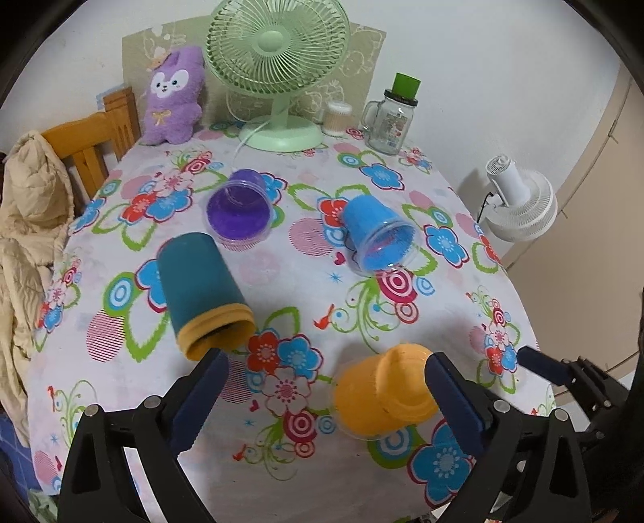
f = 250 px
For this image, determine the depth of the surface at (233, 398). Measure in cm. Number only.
18.1

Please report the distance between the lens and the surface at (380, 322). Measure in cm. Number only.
24.7

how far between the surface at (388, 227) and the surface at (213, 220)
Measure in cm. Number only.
18.9

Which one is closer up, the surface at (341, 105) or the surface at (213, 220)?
surface at (213, 220)

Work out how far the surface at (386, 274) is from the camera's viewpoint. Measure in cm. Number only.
28.4

